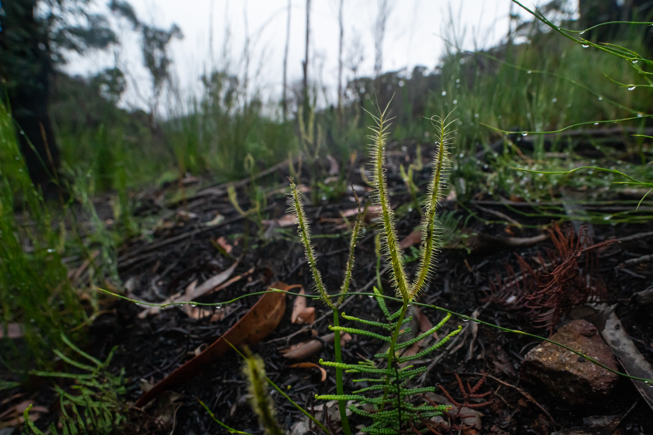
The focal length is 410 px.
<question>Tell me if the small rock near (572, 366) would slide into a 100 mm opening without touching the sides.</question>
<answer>yes</answer>
